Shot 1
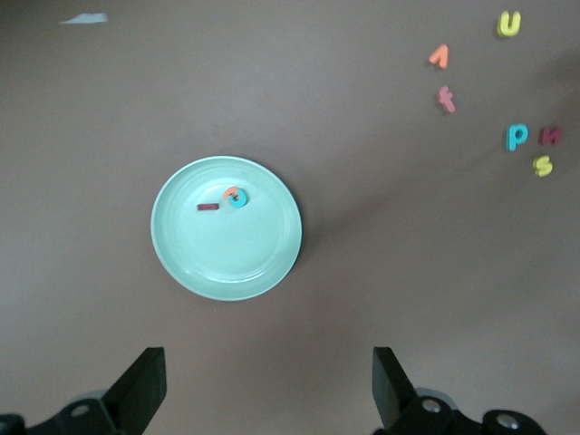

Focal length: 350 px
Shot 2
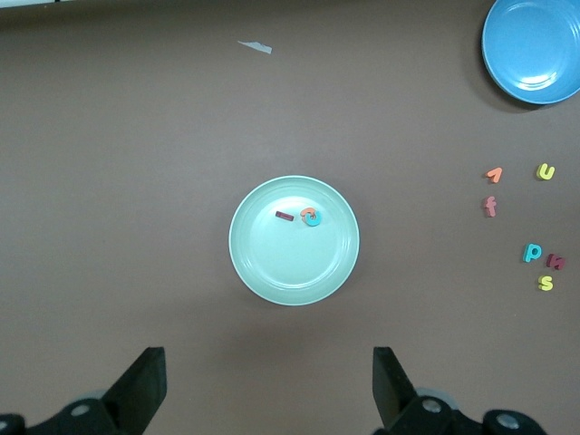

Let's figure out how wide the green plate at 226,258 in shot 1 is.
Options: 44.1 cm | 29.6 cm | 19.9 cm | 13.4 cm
19.9 cm
